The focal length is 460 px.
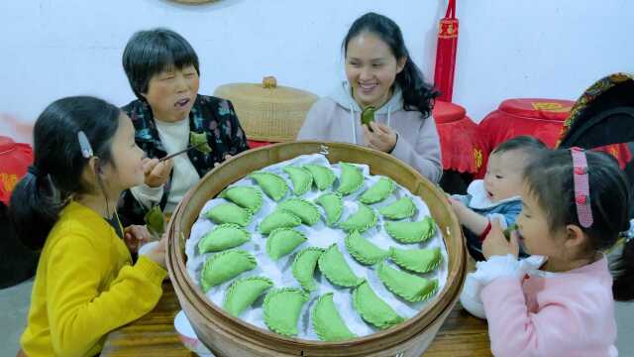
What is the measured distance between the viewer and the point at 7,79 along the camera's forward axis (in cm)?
275

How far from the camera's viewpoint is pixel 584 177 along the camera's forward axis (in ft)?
2.56

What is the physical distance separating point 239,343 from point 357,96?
3.50 feet

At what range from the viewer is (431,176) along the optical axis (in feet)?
4.91

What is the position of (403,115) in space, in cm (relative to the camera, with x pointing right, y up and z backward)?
(30, 22, -161)

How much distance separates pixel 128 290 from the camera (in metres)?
0.89

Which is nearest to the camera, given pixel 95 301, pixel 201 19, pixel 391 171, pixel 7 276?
pixel 95 301

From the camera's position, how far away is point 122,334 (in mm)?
867

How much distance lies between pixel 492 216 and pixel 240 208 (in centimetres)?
66

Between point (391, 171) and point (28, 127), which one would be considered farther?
point (28, 127)

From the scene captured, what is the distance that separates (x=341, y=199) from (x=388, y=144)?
0.94 feet

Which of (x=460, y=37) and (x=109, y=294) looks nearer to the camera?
(x=109, y=294)

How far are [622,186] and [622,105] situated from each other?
854mm

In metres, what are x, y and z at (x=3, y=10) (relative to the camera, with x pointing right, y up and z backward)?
(-1.77, 0.95, -2.61)

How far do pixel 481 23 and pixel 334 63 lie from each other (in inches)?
37.6

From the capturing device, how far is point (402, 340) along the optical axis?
2.31ft

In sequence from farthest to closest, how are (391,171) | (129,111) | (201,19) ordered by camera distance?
(201,19) → (129,111) → (391,171)

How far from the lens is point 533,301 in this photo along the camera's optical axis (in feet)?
2.90

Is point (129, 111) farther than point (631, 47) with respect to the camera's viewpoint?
No

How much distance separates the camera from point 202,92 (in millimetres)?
2943

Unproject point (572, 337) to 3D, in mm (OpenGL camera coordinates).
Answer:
(429, -267, -778)

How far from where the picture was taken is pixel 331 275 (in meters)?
0.91

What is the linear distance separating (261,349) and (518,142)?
0.96m
